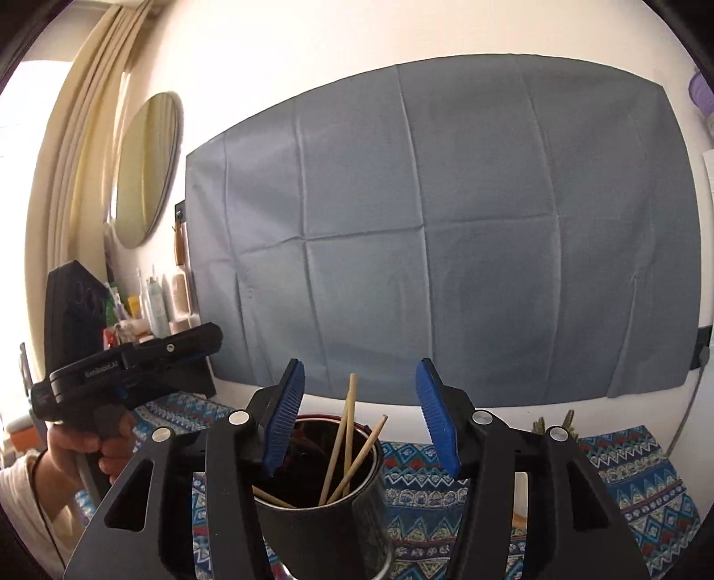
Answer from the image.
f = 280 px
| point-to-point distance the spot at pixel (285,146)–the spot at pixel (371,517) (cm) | 56 |
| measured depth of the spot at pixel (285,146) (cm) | 46 |
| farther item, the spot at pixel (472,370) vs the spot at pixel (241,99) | spot at pixel (241,99) |
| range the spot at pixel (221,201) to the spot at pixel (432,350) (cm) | 54 |
